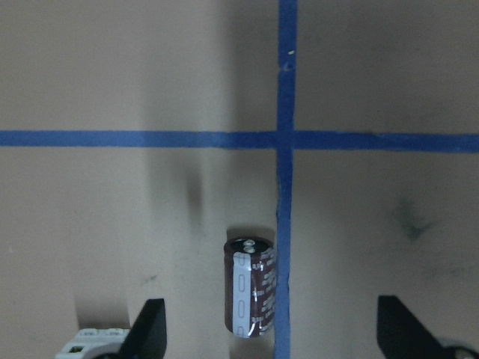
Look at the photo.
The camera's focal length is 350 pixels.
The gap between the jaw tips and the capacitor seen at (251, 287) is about 3.7 cm.
